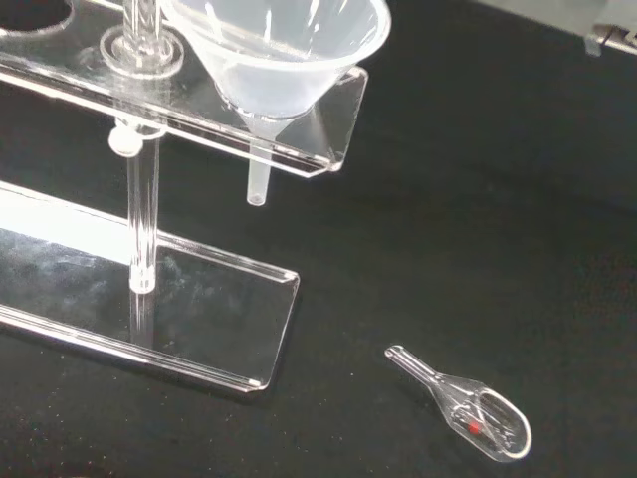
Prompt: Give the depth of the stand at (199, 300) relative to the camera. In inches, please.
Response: 16.3

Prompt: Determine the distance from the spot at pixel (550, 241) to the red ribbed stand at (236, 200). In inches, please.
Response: No red ribbed stand in view

